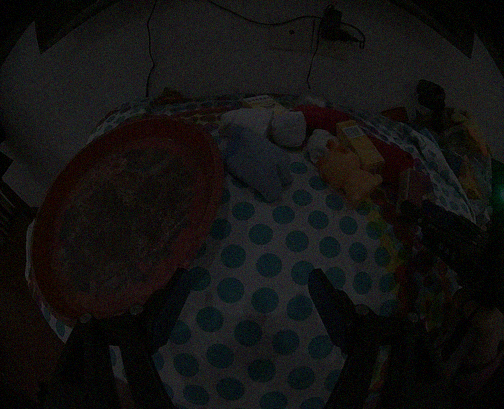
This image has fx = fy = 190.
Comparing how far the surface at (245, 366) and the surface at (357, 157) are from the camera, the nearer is the surface at (245, 366).
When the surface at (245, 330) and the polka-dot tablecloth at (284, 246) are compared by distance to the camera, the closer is the surface at (245, 330).
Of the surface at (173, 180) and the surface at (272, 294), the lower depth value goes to the surface at (272, 294).
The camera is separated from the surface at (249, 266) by 0.184 m.
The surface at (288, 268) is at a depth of 0.181 m.
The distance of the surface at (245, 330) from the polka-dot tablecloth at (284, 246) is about 0.092 m.
